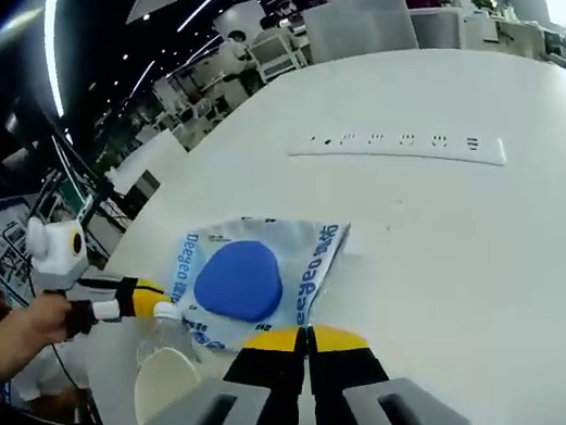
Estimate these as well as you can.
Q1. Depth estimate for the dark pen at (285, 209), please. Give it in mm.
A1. No dark pen in view

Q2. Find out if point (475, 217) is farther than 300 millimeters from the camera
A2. No

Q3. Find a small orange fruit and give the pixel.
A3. Small orange fruit not found

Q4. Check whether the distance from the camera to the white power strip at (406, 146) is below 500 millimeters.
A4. Yes

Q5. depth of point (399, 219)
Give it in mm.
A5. Approximately 194 millimeters

